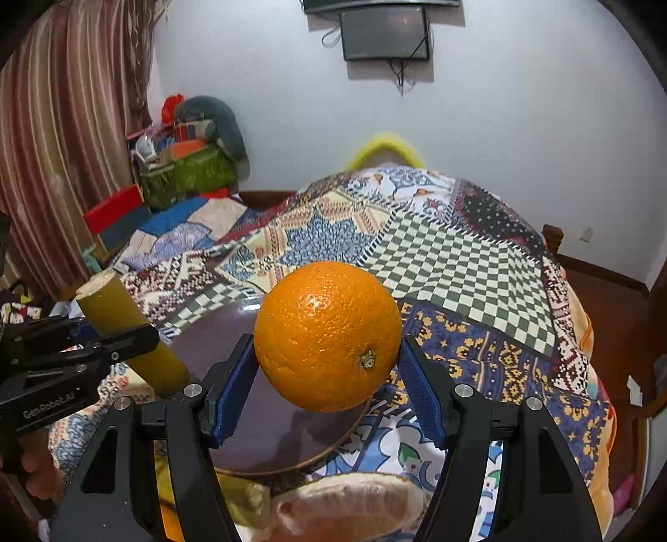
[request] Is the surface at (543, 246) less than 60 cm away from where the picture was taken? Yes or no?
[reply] yes
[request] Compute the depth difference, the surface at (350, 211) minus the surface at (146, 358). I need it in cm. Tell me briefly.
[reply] Something like 26.6 cm.
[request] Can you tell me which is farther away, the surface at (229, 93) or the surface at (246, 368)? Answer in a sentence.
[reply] The surface at (229, 93) sits farther back.
